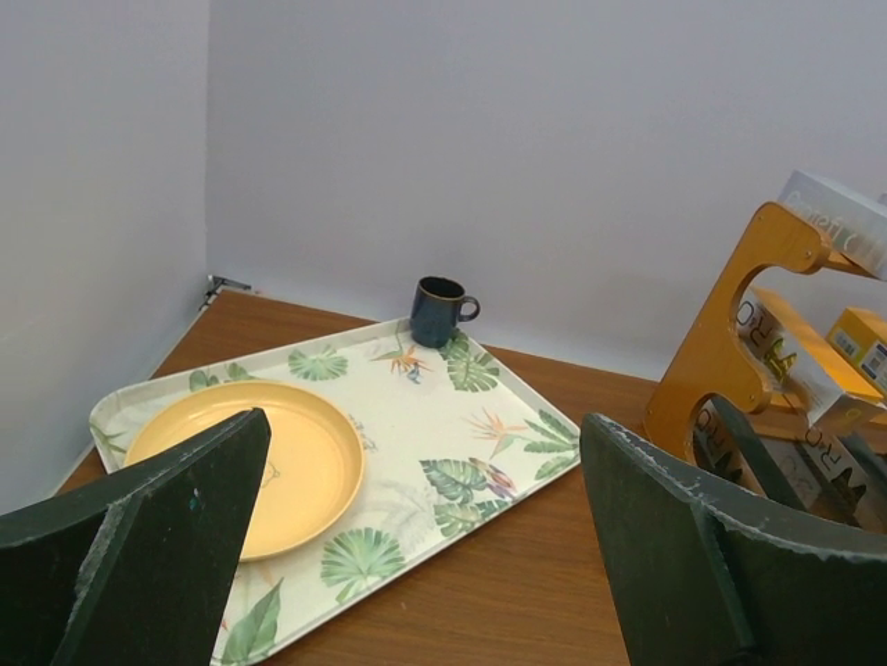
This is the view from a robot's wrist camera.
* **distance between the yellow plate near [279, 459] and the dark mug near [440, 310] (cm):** 28
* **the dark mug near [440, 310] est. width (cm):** 9
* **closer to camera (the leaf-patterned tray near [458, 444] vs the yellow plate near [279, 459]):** yellow plate
